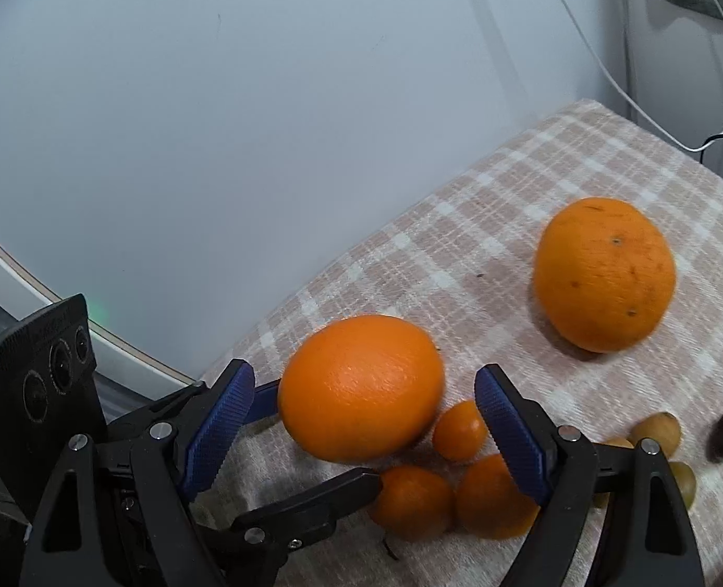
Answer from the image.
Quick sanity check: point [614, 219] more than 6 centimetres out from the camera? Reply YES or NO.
YES.
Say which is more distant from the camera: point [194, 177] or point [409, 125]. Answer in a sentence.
Of point [194, 177] and point [409, 125], the camera is farther from point [409, 125].
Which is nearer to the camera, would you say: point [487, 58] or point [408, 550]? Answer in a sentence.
In this photo, of point [487, 58] and point [408, 550], the one closer to the camera is point [408, 550].
